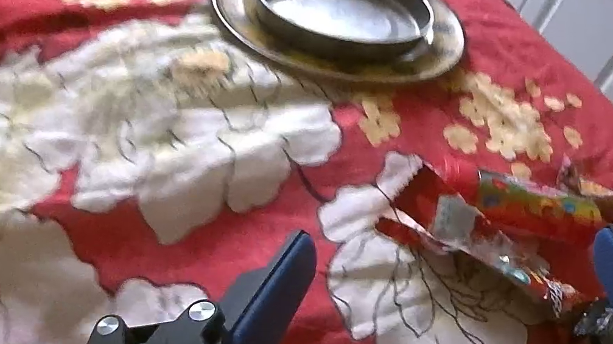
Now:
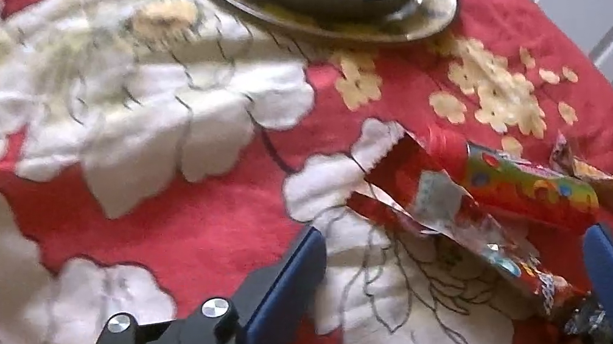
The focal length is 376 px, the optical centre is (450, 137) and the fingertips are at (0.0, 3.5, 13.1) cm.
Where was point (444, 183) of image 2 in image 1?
[459, 205]
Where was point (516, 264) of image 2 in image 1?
[526, 273]
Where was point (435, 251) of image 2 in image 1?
[454, 265]
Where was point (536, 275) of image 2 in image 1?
[545, 283]
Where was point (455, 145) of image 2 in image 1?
[468, 172]
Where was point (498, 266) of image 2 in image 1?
[510, 275]
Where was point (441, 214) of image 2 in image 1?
[458, 233]
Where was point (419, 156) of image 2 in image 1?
[436, 183]
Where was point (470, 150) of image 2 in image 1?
[481, 176]
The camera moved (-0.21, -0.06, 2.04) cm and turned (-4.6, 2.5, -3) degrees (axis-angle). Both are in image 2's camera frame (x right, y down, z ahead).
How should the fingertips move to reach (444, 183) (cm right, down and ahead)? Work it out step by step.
Match in image 1: (459, 205)
Lens distortion: small
With the camera's turn undone = (459, 205) rotated by (4.6, -2.5, 3) degrees = (440, 174)
Disparity in y = 174 - 183 = -9 px, too small to triangulate
Depth by eye ~ 13.2 cm
Right of the camera = (x - centre x) * depth / focal length = (444 - 450) * 13.2 / 376 = -0.2 cm
Down from the camera = (y - centre y) * depth / focal length = (183 - 137) * 13.2 / 376 = 1.6 cm
From the fingertips = (right, down, depth) - fingertips = (-0.2, 1.6, 13.2) - (0.0, 3.5, 13.1) = (-0.2, -1.9, 0.1) cm
Is that point where the fingertips would close? maybe
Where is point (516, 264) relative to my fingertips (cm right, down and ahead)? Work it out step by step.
Match in image 1: (526, 273)
Lens distortion: too large to triangulate
Depth by eye ~ 13.0 cm
Right of the camera ~ 2.4 cm
Down from the camera ~ 4.6 cm
From the fingertips = (right, down, depth) - fingertips = (2.4, 4.6, 13.0) - (0.0, 3.5, 13.1) = (2.4, 1.1, -0.1) cm
Is that point where the fingertips would close? maybe
